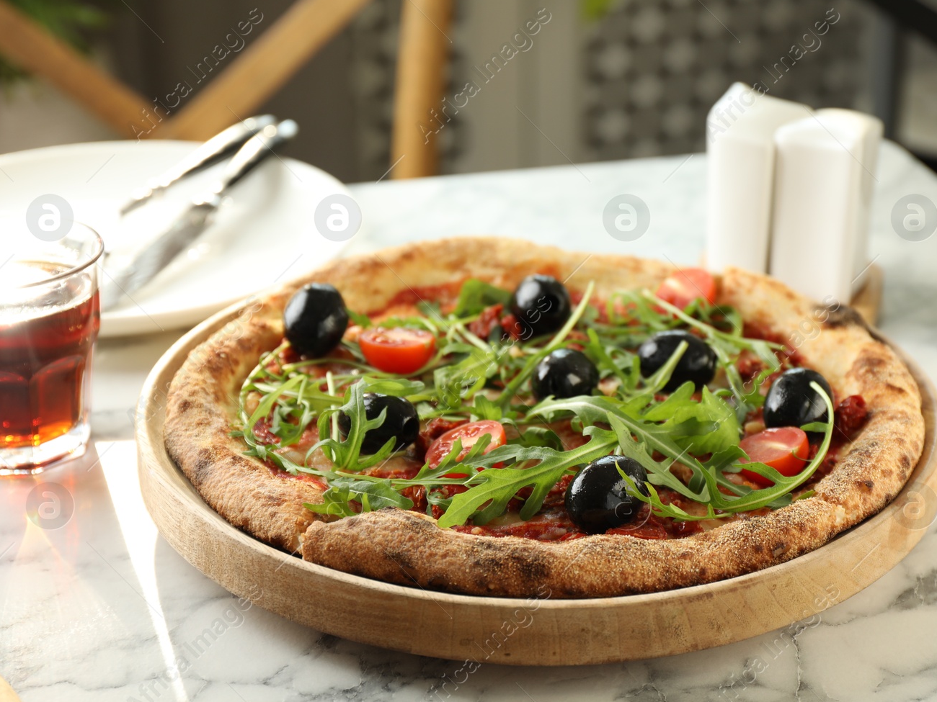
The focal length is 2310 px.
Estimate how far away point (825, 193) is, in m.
1.055
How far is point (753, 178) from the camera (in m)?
1.070
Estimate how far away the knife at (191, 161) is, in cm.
118.2
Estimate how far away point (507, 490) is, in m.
0.922
